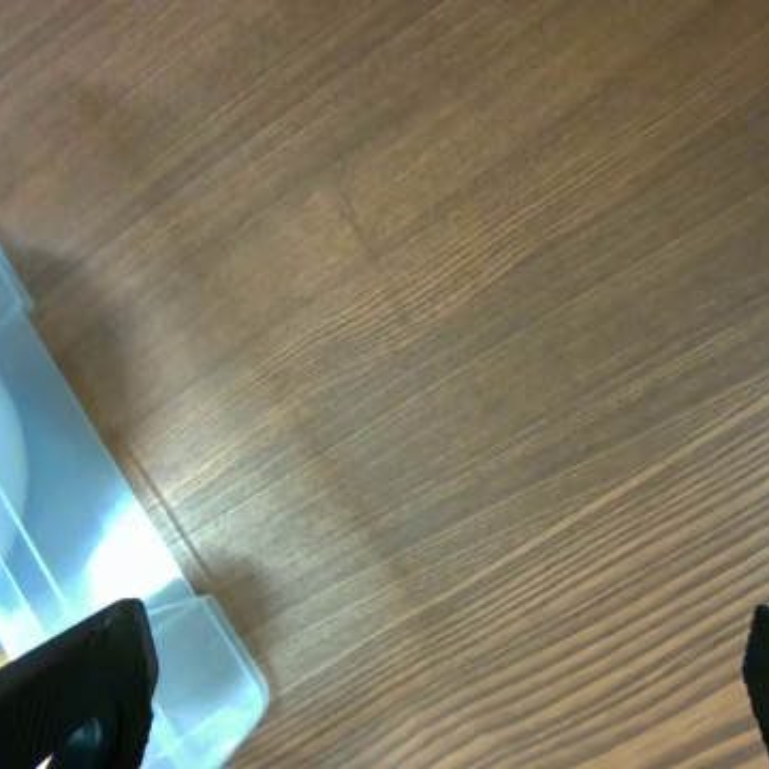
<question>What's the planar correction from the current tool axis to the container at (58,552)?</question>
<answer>Move 18.1 centimetres to the left and 12.3 centimetres down.</answer>
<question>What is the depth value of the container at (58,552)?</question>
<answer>The depth is 30.3 centimetres.</answer>
